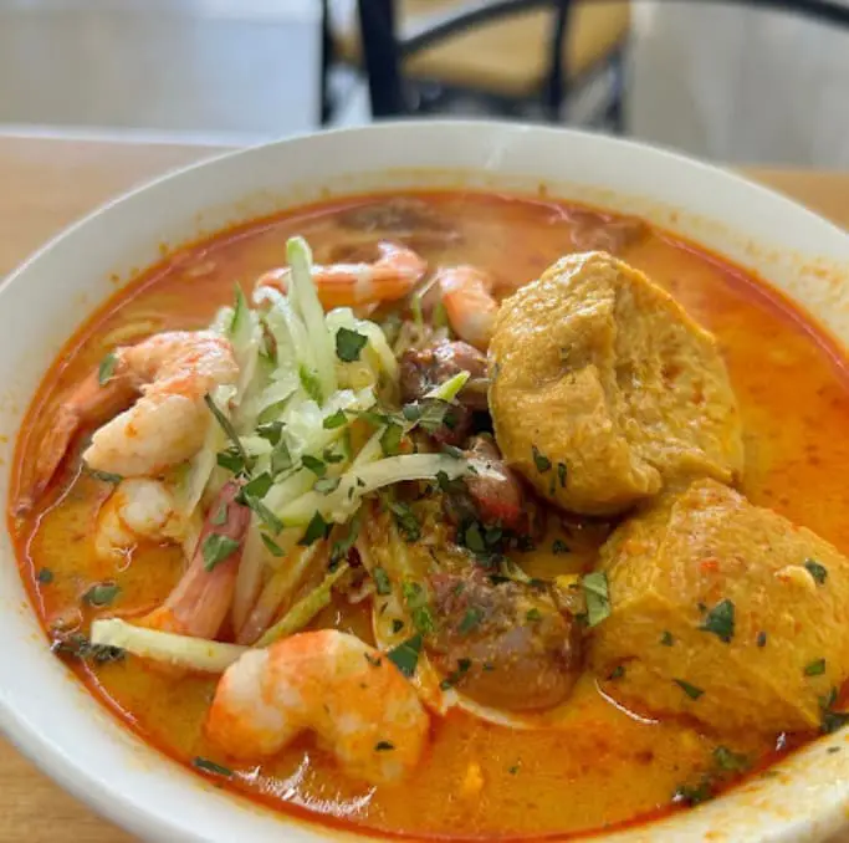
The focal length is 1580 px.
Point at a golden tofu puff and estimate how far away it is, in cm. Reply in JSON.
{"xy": [607, 387], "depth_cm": 31.3}
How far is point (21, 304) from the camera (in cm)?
35.3
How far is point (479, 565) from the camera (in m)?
0.305
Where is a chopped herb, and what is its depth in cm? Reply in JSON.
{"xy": [85, 649], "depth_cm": 29.9}
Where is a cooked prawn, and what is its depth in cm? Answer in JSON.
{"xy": [321, 704], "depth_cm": 27.8}
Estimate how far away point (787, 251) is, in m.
0.380
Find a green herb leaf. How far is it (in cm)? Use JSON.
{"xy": [596, 597], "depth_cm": 29.8}
